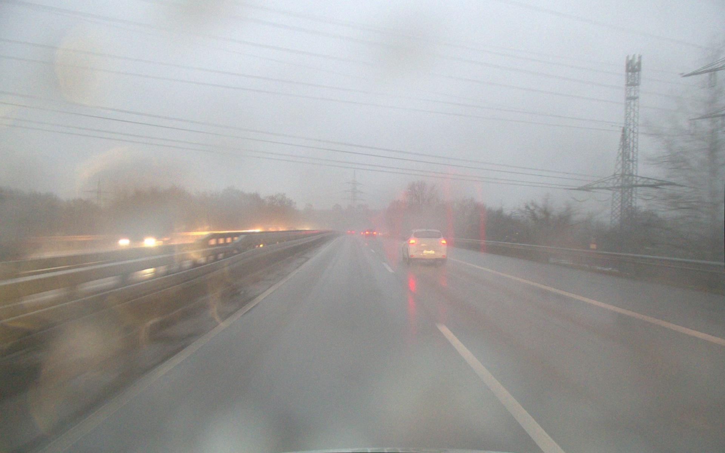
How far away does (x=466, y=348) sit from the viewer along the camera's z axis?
7.85 m

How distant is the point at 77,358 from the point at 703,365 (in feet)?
23.1

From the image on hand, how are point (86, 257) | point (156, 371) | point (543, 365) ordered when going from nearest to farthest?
point (156, 371) < point (543, 365) < point (86, 257)

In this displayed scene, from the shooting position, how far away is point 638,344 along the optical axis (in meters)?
8.33

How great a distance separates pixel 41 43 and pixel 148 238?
2850cm

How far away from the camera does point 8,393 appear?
5.20 meters

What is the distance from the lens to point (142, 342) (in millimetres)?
8123

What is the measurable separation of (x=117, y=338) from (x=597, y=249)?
2155 centimetres

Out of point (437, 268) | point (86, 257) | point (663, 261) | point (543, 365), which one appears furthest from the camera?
point (437, 268)

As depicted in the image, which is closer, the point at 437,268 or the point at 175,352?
the point at 175,352

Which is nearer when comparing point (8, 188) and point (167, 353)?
point (8, 188)

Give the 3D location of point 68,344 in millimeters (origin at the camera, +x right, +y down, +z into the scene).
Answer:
(-3339, 1288, 6778)

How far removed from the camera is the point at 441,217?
25121 mm

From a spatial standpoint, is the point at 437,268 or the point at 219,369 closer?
the point at 219,369

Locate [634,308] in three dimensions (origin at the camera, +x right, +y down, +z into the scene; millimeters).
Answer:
(5168, 1592, 11843)

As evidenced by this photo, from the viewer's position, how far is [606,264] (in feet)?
77.4

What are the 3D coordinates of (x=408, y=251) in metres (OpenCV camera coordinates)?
(1.66, 1.11, 25.11)

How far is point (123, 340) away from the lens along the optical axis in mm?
7777

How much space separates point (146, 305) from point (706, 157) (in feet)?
74.6

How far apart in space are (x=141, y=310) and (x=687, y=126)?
85.8 ft

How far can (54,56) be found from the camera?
4.75 metres

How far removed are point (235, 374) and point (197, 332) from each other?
254cm

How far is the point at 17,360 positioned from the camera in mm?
5893
